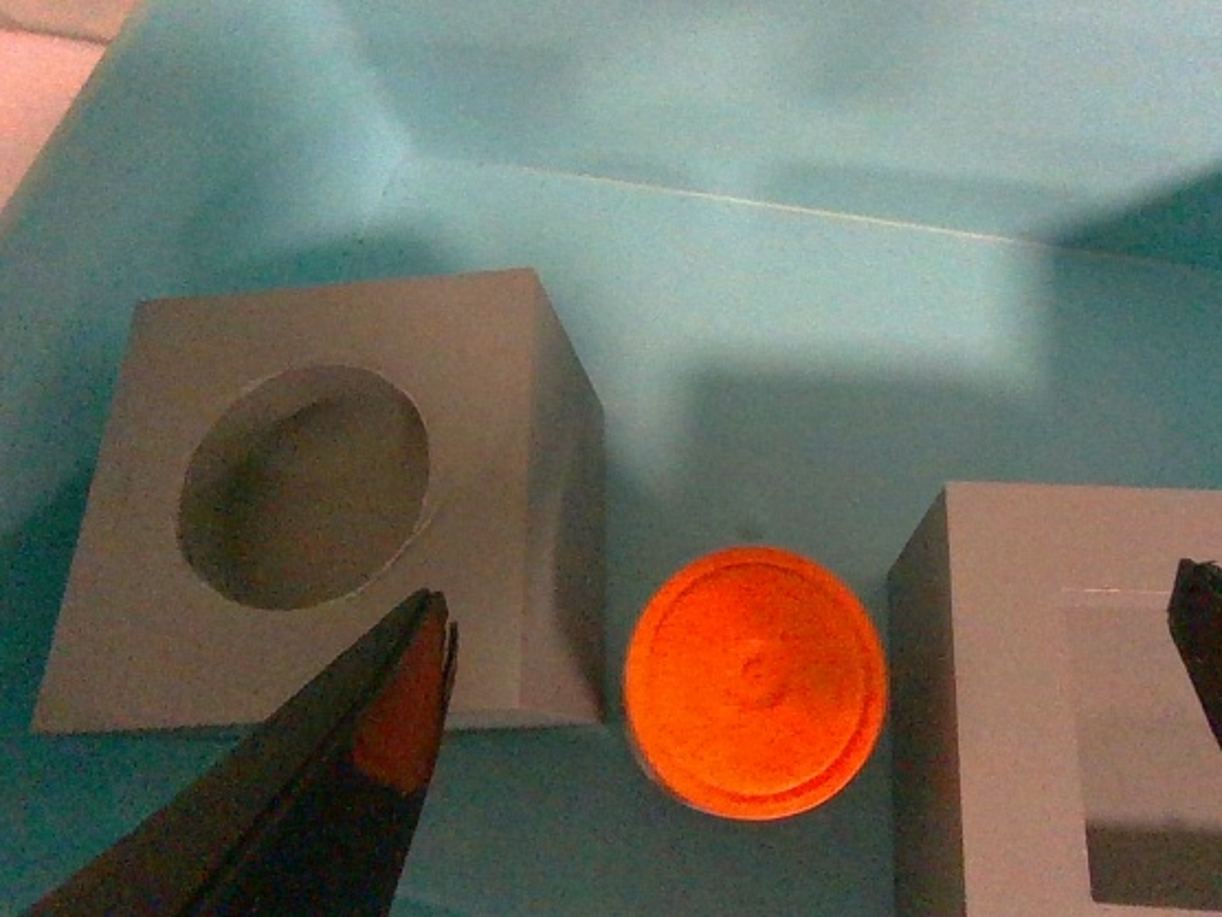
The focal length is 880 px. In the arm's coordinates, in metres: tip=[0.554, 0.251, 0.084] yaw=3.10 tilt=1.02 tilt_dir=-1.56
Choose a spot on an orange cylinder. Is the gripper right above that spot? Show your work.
Orange cylinder: at (759, 680)
Going straight down, the gripper lands at: (768, 694)
Offset right in the image ~ -0.002 m
Offset up in the image ~ 0.003 m
Image right, in the arm's axes = (cos(yaw), sin(yaw)) = (cos(3.10), sin(3.10)) = (-0.999, 0.042)
Image up, in the arm's axes = (-sin(yaw), cos(yaw)) = (-0.042, -0.999)
Move = offset right * image right + offset up * image up = -0.002 * (-0.999, 0.042) + 0.003 * (-0.042, -0.999) = (0.002, -0.003) m
Target = tip + move = (0.554, 0.251) + (0.002, -0.003) = (0.556, 0.248) m
Distance to move = sqrt(0.002**2 + (-0.003)**2) = 0.004 m
Lined up (within 0.02 m)? 0.004 < 0.02, so yes
